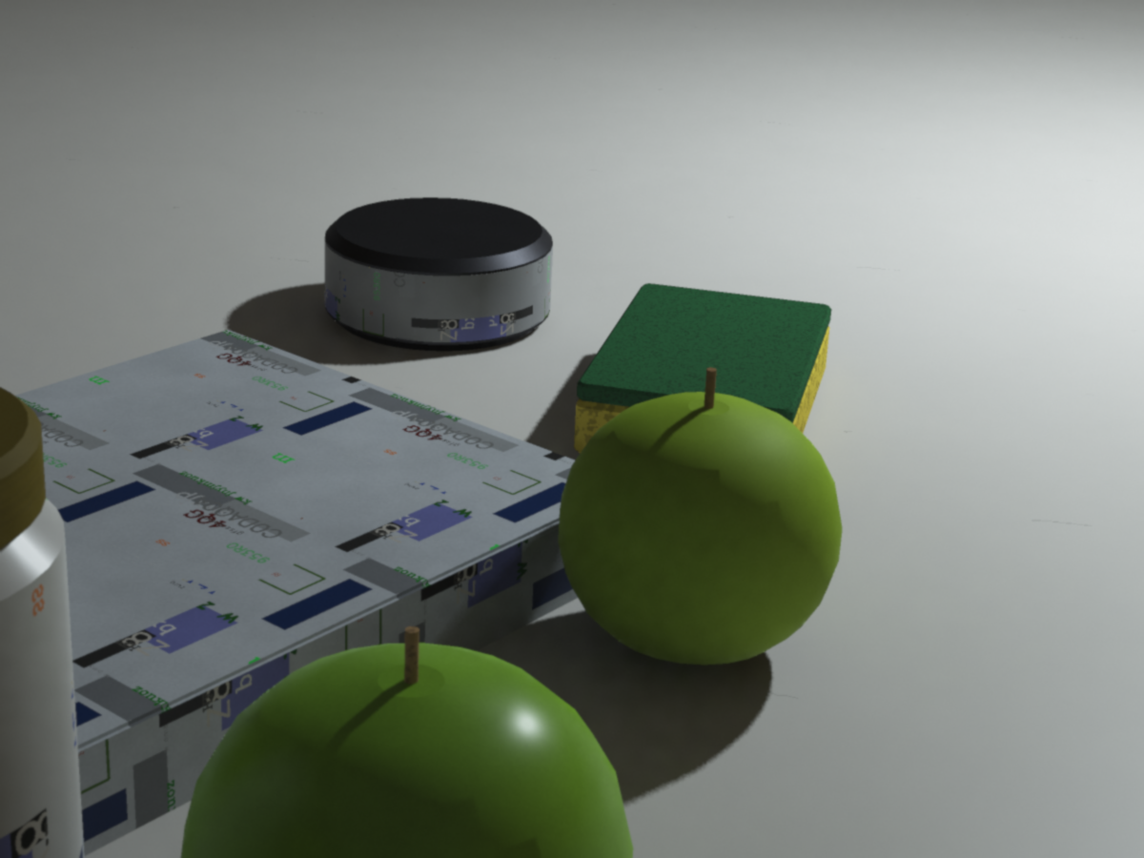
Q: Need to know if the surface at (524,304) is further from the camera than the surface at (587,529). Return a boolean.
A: True
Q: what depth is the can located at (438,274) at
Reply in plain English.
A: The camera is separated from the can located at (438,274) by 702 millimeters.
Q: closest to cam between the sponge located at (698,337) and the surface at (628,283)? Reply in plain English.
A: In the depth comparison of the sponge located at (698,337) and the surface at (628,283), the closer one is the sponge located at (698,337).
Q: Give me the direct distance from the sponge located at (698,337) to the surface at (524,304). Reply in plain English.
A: Between the sponge located at (698,337) and the surface at (524,304), the distance is 82 millimeters.
